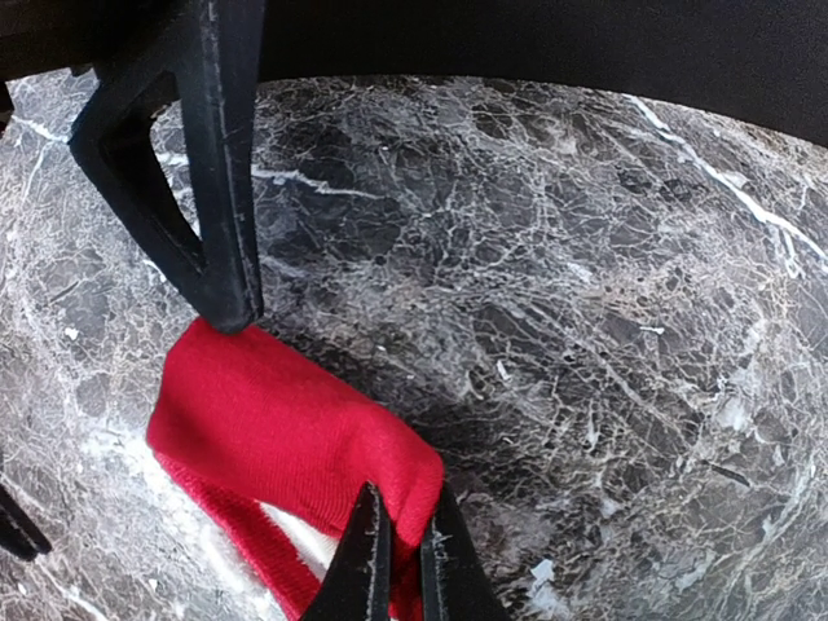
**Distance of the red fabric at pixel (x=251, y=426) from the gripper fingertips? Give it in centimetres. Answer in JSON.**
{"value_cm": 4.3}

